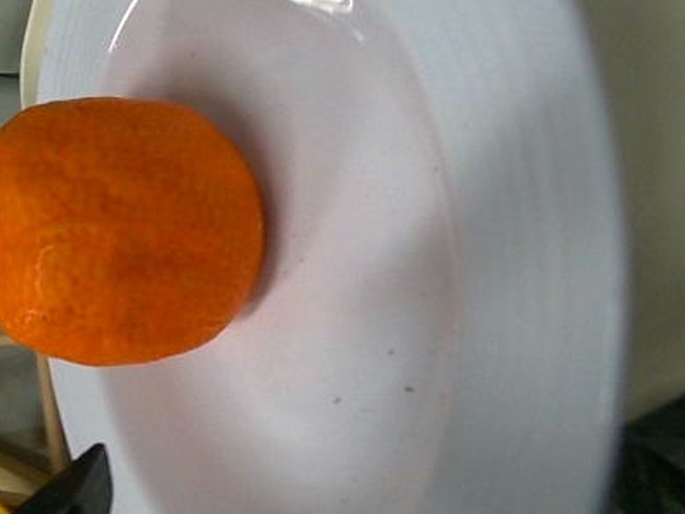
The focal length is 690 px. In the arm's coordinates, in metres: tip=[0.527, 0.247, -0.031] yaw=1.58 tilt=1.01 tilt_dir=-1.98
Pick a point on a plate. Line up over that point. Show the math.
Plate: at (361, 481)
Going straight down, the gripper lands at: (466, 430)
Gap right in the picture ≈ -0.043 m
Gap up in the picture ≈ -0.030 m
Picture right, in the arm's axes = (cos(yaw), sin(yaw)) = (cos(1.58), sin(1.58)) = (-0.009, 1.000)
Picture up, in the arm's axes = (-sin(yaw), cos(yaw)) = (-1.000, -0.009)
Move = gap right * picture right + gap up * picture up = -0.043 * (-0.009, 1.000) + (-0.030) * (-1.000, -0.009) = (0.030, -0.043) m
Target = tip + move = (0.527, 0.247) + (0.030, -0.043) = (0.557, 0.204) m
Length of the move = sqrt(0.030^2 + (-0.043)^2) = 0.052 m
Lined up before moving (within 0.02 m)? 0.052 >= 0.02, so no
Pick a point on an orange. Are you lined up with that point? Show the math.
Orange: at (118, 219)
Going straight down, the gripper lands at: (466, 430)
Gap right in the picture ≈ -0.074 m
Gap up in the picture ≈ 0.032 m
Picture right, in the arm's axes = (cos(yaw), sin(yaw)) = (cos(1.58), sin(1.58)) = (-0.009, 1.000)
Picture up, in the arm's axes = (-sin(yaw), cos(yaw)) = (-1.000, -0.009)
Move = gap right * picture right + gap up * picture up = -0.074 * (-0.009, 1.000) + 0.032 * (-1.000, -0.009) = (-0.031, -0.074) m
Target = tip + move = (0.527, 0.247) + (-0.031, -0.074) = (0.496, 0.173) m
Length of the move = sqrt((-0.031)^2 + (-0.074)^2) = 0.080 m
Lined up (within 0.02 m)? 0.080 >= 0.02, so no
